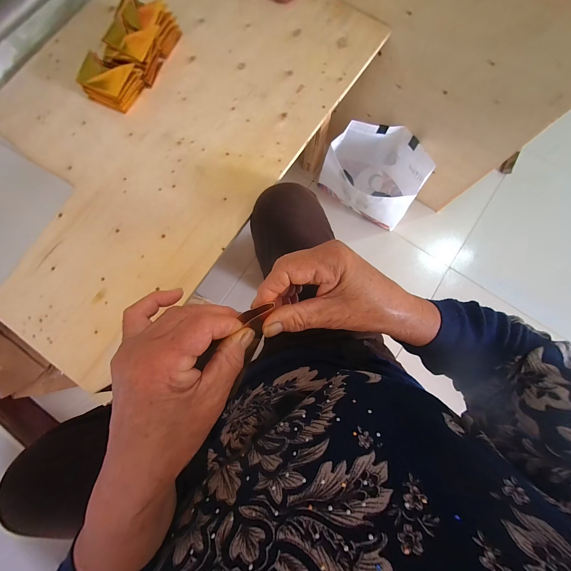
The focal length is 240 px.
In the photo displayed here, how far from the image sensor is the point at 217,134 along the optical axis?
1.718ft

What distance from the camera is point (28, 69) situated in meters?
0.562

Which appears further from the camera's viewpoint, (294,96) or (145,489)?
(294,96)

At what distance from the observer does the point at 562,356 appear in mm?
232

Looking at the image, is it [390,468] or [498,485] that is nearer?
[498,485]

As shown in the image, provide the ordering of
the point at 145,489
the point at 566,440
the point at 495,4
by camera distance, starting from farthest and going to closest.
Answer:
the point at 495,4 > the point at 566,440 > the point at 145,489

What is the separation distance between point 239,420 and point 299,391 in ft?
0.263

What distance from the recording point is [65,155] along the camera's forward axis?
0.520m

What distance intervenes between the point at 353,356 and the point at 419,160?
0.735m

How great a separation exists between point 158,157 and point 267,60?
33.1 cm

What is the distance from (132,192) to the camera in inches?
19.71

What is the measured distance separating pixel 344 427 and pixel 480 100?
2.725 feet

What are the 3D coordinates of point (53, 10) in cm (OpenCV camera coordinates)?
(-56.0, -66.4, 59.0)

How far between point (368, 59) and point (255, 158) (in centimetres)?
37.2

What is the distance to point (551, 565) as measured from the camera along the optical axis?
124 mm

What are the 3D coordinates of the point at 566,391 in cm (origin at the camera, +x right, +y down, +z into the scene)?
(23.3, 8.8, 20.2)

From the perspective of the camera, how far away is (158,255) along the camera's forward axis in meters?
0.473

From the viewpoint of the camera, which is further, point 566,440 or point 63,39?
point 63,39

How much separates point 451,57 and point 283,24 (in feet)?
1.324

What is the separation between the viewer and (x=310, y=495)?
0.182 metres

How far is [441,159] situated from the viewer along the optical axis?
2.589ft

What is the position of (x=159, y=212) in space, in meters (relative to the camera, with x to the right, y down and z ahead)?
(-0.252, -0.147, 0.489)

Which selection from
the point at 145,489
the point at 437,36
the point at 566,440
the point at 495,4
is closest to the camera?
the point at 145,489
